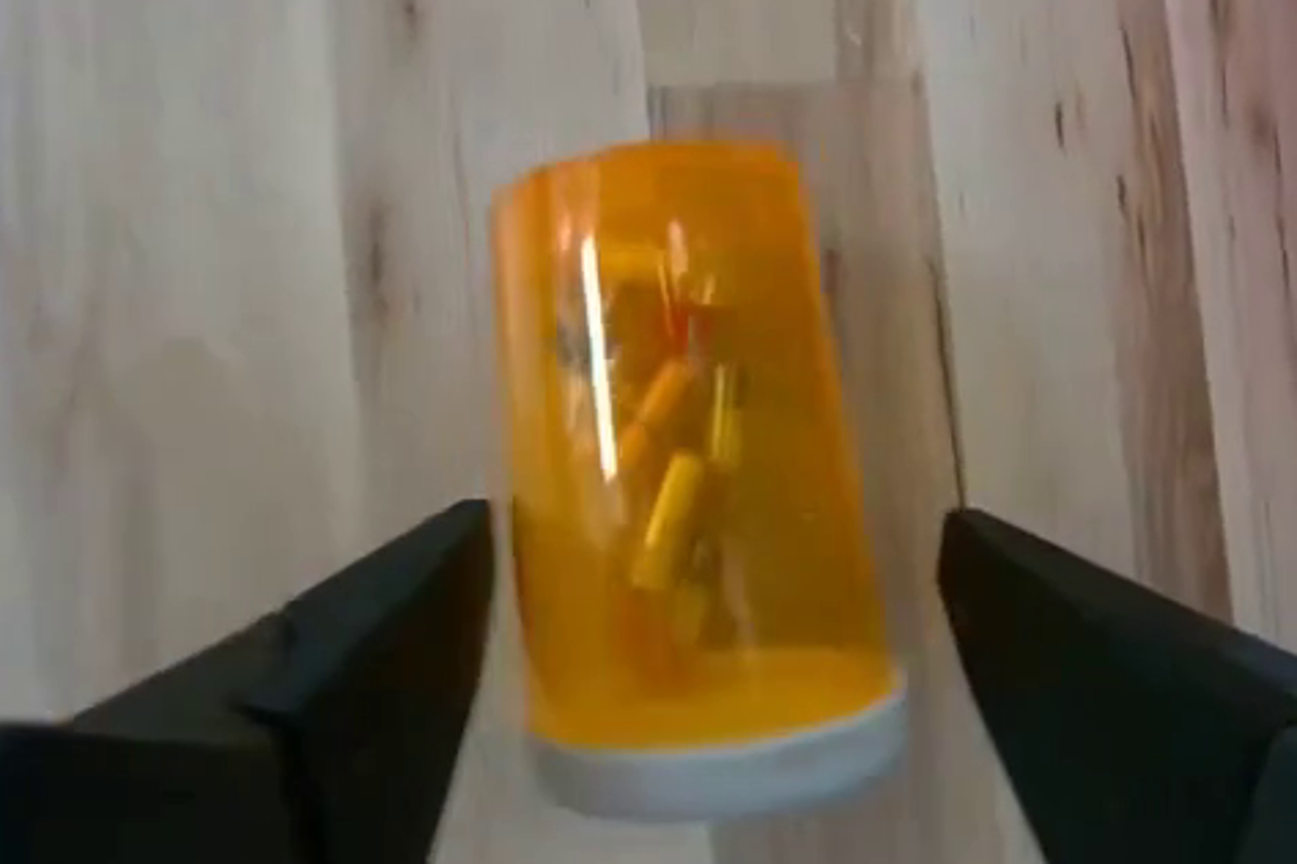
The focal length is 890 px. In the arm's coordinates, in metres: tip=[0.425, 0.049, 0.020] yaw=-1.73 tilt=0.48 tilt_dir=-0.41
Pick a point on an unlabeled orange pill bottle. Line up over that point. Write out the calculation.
Unlabeled orange pill bottle: at (714, 676)
Where the gripper would land: (732, 554)
Gap right in the picture ~ -0.006 m
Gap up in the picture ~ -0.011 m
Picture right, in the arm's axes = (cos(yaw), sin(yaw)) = (cos(-1.73), sin(-1.73)) = (-0.159, -0.987)
Picture up, in the arm's axes = (-sin(yaw), cos(yaw)) = (0.987, -0.159)
Move = gap right * picture right + gap up * picture up = -0.006 * (-0.159, -0.987) + (-0.011) * (0.987, -0.159) = (-0.010, 0.008) m
Target = tip + move = (0.425, 0.049) + (-0.010, 0.008) = (0.415, 0.057) m
Length of the move = sqrt((-0.010)**2 + 0.008**2) = 0.013 m
Lined up to begin with (within 0.02 m)? 0.013 < 0.02, so yes
